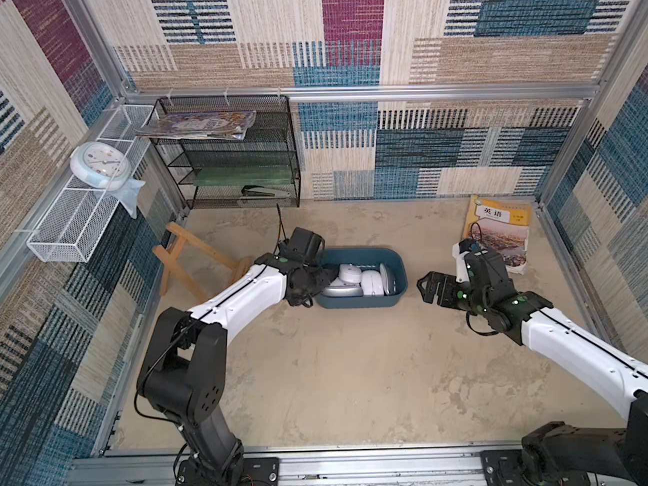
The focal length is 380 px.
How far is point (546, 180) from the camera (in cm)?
119.8
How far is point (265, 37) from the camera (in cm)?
85.7
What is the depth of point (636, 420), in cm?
42.6
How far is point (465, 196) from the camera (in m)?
1.255
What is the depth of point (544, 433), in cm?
66.2
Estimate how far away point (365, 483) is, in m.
0.746
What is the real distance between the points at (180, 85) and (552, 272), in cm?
110.2
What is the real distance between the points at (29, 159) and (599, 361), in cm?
96.3
